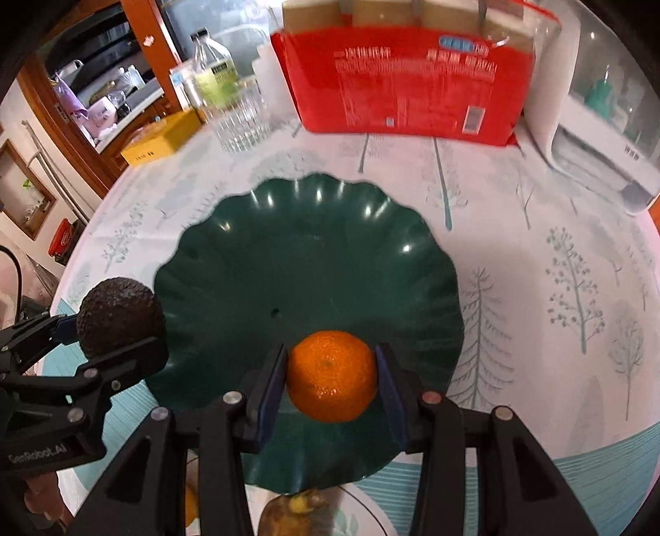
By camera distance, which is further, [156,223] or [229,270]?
[156,223]

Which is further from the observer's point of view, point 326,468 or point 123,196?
point 123,196

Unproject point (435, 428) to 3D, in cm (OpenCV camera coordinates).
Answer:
(3.1, 4.3, 6.2)

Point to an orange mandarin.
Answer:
[333,377]

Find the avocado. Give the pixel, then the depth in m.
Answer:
(119,315), 0.092 m

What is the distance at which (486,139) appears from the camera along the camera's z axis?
0.756 ft

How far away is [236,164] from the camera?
28.3 cm

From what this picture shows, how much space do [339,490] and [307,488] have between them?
32 mm

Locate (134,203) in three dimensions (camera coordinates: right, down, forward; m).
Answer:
(-0.324, -0.133, 0.306)

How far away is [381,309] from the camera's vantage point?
0.17 m

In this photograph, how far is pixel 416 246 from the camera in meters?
0.17

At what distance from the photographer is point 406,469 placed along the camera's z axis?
12.3cm

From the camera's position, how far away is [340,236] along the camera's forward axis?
0.20 metres

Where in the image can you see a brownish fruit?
[301, 511]

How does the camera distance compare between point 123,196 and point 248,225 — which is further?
point 123,196

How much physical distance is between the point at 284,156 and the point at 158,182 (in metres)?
0.23

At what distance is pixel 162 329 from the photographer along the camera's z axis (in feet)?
0.38

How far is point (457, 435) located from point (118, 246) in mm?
411

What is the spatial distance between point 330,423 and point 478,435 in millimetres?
97

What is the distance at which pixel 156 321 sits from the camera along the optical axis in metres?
0.11
